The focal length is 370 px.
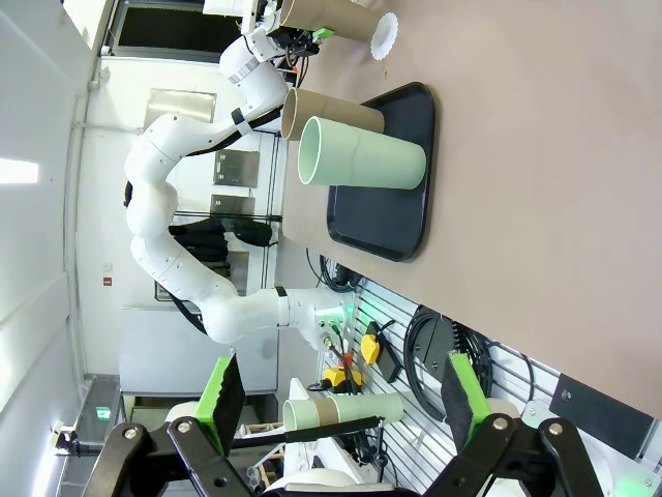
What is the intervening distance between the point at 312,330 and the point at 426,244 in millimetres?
592

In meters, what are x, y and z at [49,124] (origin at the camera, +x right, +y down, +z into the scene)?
(-2.618, -1.236, 2.611)

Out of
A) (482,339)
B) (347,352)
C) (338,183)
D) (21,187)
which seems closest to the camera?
(338,183)

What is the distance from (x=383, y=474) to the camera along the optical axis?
30.80 inches

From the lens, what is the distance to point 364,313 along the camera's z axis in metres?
0.956

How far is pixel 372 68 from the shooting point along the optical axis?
0.638 m

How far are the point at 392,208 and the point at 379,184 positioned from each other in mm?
87

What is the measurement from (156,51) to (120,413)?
446.0 centimetres

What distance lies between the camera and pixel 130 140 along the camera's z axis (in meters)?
3.738

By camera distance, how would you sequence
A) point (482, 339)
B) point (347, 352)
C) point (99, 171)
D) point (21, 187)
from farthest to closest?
1. point (99, 171)
2. point (21, 187)
3. point (347, 352)
4. point (482, 339)

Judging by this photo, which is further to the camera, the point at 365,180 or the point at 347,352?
the point at 347,352

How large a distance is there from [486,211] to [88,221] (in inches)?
175.14

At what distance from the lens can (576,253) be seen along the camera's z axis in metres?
0.281

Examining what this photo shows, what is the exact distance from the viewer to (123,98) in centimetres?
362.7

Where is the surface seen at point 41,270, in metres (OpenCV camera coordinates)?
(-2.711, 0.117, 2.768)

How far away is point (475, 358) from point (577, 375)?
0.309m

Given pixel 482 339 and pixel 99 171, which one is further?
pixel 99 171

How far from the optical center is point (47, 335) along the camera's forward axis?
2745mm

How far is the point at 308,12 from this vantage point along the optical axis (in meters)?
0.535

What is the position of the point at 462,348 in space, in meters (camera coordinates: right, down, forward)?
(0.222, 0.153, 0.598)

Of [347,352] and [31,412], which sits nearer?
[347,352]

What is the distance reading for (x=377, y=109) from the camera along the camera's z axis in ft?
2.031

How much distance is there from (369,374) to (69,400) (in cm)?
402.6
